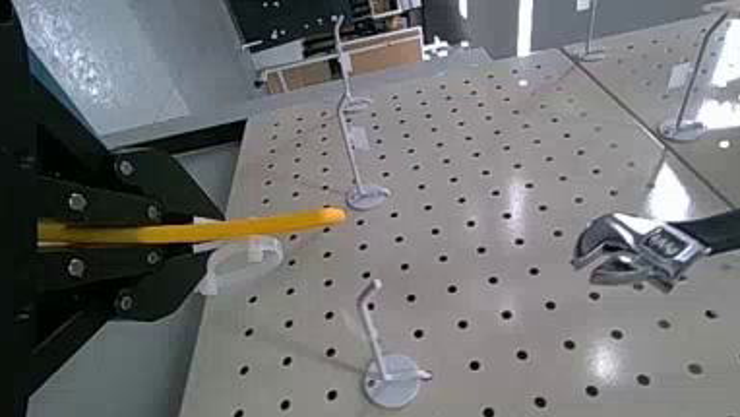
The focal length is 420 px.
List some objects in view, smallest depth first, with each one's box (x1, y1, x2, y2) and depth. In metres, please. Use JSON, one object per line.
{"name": "white metal hook", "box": [356, 279, 389, 380], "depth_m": 0.173}
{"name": "white metal hook", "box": [333, 16, 391, 211], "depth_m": 0.371}

